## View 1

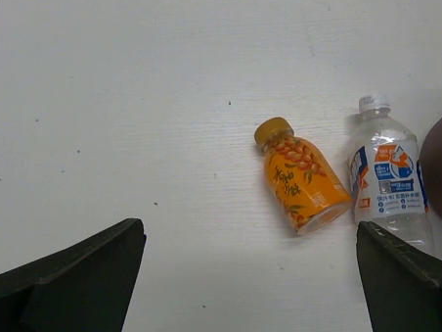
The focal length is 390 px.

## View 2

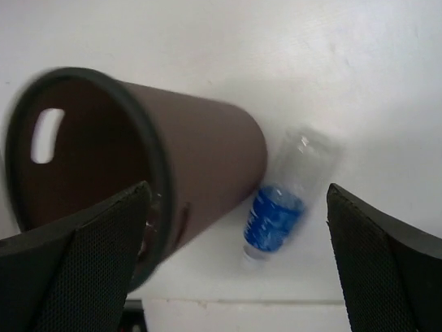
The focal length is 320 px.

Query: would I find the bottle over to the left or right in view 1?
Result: Right
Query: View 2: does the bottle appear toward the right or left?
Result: Right
